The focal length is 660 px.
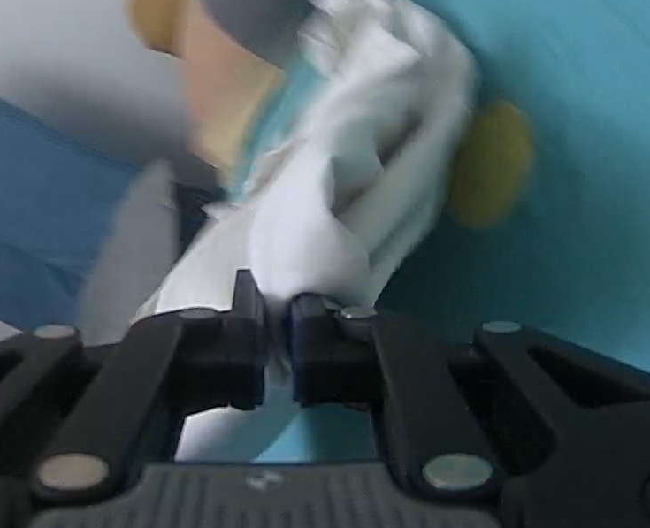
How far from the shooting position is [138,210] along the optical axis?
3.398 feet

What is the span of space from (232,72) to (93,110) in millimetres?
673

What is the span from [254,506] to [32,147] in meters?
1.134

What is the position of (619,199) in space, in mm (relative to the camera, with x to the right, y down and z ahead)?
(123, -22, 254)

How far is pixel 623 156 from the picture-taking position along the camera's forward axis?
0.257 metres

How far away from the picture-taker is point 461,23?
40.5cm

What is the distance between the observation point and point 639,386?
0.253 ft

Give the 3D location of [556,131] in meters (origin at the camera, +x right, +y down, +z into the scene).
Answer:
(0.112, -0.060, 0.298)

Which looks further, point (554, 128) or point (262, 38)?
point (262, 38)

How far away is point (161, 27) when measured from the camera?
0.968 metres

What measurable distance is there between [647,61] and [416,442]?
0.829ft

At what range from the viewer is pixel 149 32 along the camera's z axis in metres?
0.982

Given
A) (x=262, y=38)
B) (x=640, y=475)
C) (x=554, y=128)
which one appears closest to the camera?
(x=640, y=475)

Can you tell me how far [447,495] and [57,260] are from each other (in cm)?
132.7

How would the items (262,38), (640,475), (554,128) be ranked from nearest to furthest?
(640,475) → (554,128) → (262,38)

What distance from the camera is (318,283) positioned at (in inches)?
5.28

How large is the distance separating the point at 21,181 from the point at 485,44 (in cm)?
98.9

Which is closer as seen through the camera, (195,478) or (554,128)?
(195,478)

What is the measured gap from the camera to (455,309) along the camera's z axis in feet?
1.067

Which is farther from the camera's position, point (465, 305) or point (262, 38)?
point (262, 38)

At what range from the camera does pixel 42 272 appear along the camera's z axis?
4.534 ft

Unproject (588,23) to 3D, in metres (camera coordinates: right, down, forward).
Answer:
(0.136, -0.115, 0.297)

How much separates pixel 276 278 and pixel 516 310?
0.178 m
